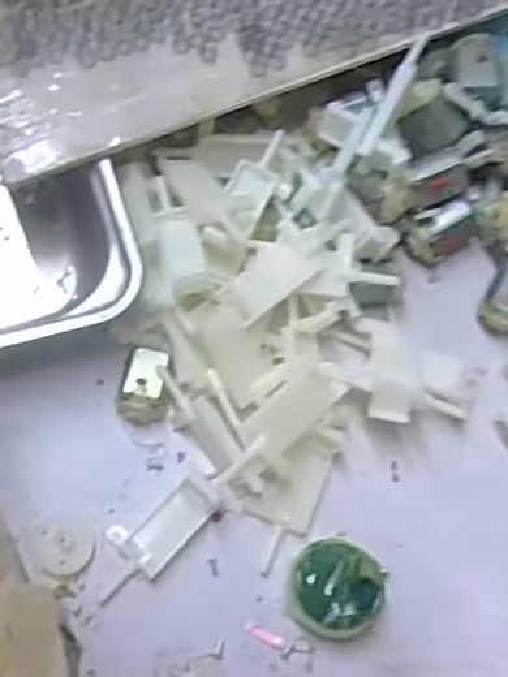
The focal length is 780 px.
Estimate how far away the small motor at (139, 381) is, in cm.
31.1
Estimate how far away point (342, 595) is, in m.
0.277
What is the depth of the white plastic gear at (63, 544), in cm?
29.7
